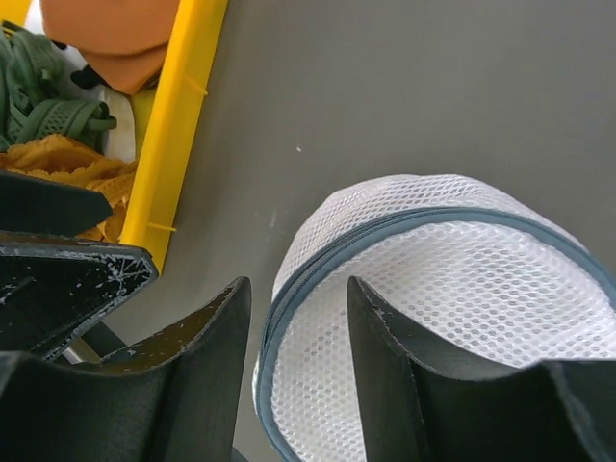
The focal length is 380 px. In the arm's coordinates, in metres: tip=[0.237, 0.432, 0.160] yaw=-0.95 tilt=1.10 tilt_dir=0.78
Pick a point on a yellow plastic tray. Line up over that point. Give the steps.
Yellow plastic tray: pixel (180, 91)
Spot straight below the gripper: (301, 285)
Offset right in the picture ≈ -0.126 m
Offset up in the picture ≈ 0.158 m
Picture right, in the arm's axes = (cos(yaw), sin(yaw)) = (cos(-0.95), sin(-0.95)) = (0.582, -0.813)
Picture up, in the arm's axes = (-sin(yaw), cos(yaw)) = (0.813, 0.582)
Move = offset right × picture right + offset up × picture up = -0.126 × (0.582, -0.813) + 0.158 × (0.813, 0.582) = (0.055, 0.194) m
Goal = tip + move = (0.237, 0.432) + (0.055, 0.194) = (0.292, 0.626) m
Distance to move = √(0.055² + 0.194²) = 0.202 m
Lined up before the move (within 0.02 m)? 0.202 ≥ 0.02, so no
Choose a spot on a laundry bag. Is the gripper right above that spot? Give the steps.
Laundry bag: pixel (474, 265)
Spot straight below the gripper: (301, 285)
Offset right in the picture ≈ 0.066 m
Offset up in the picture ≈ 0.008 m
Picture right, in the arm's axes = (cos(yaw), sin(yaw)) = (cos(-0.95), sin(-0.95)) = (0.582, -0.813)
Picture up, in the arm's axes = (-sin(yaw), cos(yaw)) = (0.813, 0.582)
Move = offset right × picture right + offset up × picture up = 0.066 × (0.582, -0.813) + 0.008 × (0.813, 0.582) = (0.045, -0.049) m
Goal = tip + move = (0.237, 0.432) + (0.045, -0.049) = (0.282, 0.383) m
Distance to move = √(0.045² + (-0.049)²) = 0.067 m
Lined up (within 0.02 m)? 0.067 ≥ 0.02, so no
